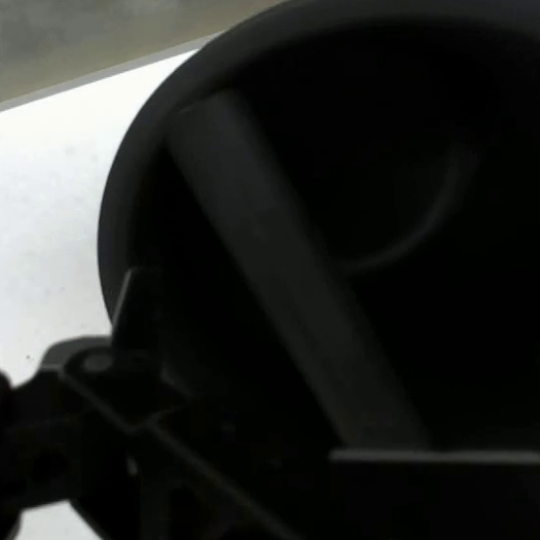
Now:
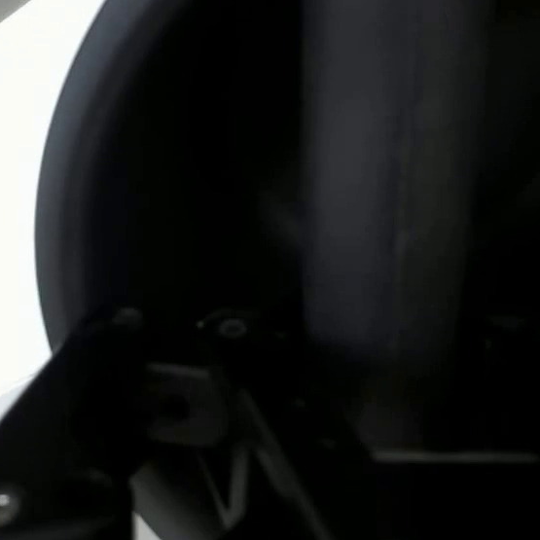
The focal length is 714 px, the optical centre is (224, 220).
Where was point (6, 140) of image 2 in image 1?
out of view
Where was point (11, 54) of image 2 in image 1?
out of view
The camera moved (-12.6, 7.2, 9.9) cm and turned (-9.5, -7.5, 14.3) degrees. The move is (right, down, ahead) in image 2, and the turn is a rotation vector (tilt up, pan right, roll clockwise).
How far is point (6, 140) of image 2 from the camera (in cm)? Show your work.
Same point in image 1: out of view, so can't triangulate
Estimated depth ≈ 32.8 cm
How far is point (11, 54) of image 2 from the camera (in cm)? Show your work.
Same point in image 1: out of view, so can't triangulate
Estimated depth ≈ 30.6 cm
